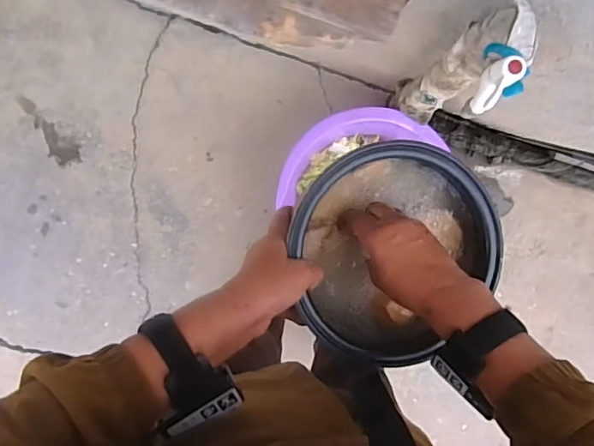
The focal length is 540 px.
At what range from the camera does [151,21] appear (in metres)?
1.21

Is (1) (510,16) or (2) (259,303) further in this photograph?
(1) (510,16)

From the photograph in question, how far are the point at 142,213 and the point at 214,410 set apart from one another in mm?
901

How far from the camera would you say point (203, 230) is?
126.6 centimetres

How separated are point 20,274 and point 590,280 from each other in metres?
1.34

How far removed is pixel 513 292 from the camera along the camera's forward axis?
1333 mm

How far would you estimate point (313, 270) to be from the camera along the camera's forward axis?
46.2 centimetres

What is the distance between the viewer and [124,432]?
358 mm

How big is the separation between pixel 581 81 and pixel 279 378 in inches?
24.05

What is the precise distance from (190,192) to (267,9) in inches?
36.08

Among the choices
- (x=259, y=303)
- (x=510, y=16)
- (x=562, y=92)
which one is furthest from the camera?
(x=562, y=92)

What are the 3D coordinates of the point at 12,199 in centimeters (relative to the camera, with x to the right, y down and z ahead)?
(-66.6, -5.5, 126.4)

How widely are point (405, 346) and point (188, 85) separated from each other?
0.89 m

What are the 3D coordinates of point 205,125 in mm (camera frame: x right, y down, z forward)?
(-213, -226, 1254)

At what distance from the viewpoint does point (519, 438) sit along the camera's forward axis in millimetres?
380

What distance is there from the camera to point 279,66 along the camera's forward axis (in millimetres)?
1236

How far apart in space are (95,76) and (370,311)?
969 mm

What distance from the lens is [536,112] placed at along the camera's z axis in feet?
3.37

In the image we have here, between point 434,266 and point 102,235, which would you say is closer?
point 434,266

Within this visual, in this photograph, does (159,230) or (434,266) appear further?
(159,230)

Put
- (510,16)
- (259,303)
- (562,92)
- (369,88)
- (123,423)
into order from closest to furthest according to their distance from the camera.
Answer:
(123,423)
(259,303)
(510,16)
(562,92)
(369,88)

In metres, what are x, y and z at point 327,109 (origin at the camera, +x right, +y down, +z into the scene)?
(0.071, -0.262, 1.247)

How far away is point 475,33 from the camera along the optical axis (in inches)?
24.67
